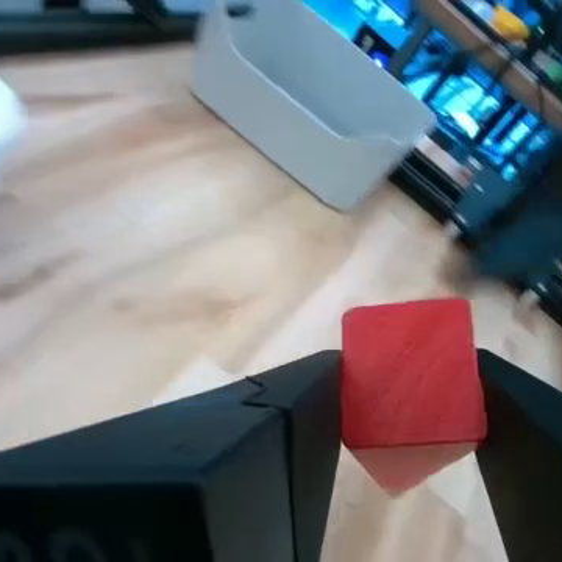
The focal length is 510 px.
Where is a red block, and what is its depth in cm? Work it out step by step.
Pixel: (412, 398)
Opposite edges: (407, 303), (415, 443)
Apparent span = sqrt((415 - 407)^2 + (443 - 303)^2) = 140 px
Actual span: about 2.7 cm
Depth = focal length * actual span / apparent span = 510 * 2.7 / 140 = 9.8 cm
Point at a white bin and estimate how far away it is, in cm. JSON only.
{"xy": [292, 53], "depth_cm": 49.5}
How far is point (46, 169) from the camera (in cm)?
28.7
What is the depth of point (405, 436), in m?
0.091
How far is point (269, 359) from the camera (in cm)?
28.8
